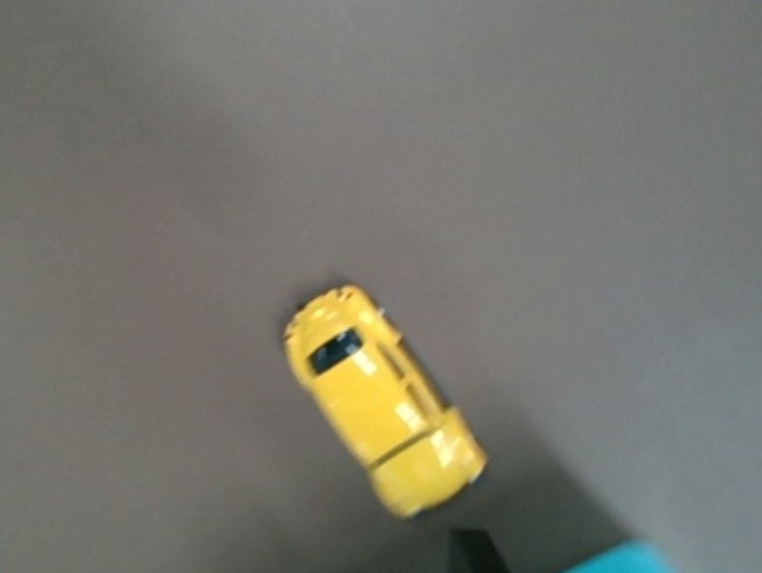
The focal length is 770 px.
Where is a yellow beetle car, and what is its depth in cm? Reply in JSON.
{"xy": [415, 444], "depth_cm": 32.4}
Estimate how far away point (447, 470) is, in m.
0.325
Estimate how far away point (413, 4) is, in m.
0.332
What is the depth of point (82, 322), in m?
0.373
